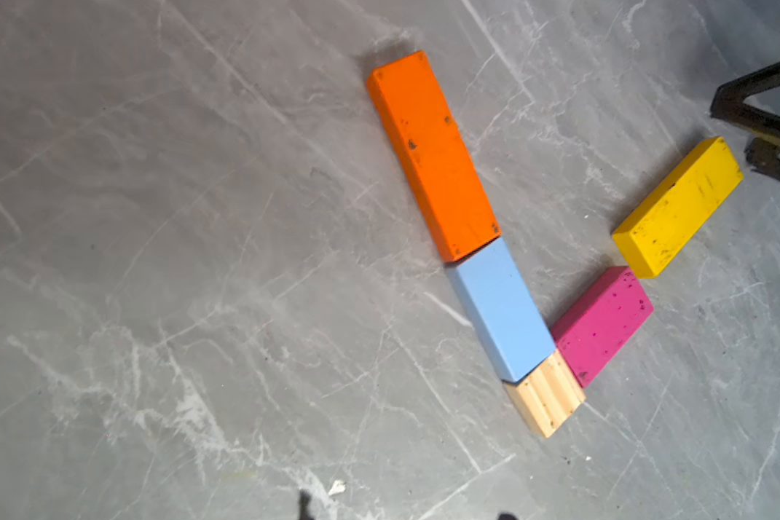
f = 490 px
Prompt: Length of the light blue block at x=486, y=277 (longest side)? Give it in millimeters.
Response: 60 mm

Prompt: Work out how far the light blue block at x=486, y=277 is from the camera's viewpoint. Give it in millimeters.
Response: 230 mm

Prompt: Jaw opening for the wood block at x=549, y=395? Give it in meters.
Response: 0.033 m

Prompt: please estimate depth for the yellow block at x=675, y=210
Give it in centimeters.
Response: 27.2 cm

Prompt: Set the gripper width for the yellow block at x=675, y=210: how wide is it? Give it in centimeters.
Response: 3.3 cm

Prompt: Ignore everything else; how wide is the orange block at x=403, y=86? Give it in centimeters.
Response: 3.2 cm

